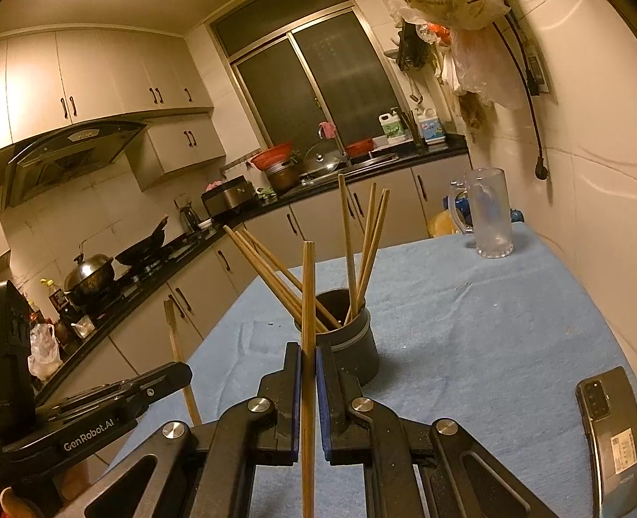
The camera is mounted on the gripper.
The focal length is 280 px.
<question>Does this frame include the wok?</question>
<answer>Yes</answer>
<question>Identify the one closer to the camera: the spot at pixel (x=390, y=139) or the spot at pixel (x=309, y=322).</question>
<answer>The spot at pixel (x=309, y=322)</answer>
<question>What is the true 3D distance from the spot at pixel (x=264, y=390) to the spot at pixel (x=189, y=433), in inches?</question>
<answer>1.3 in</answer>
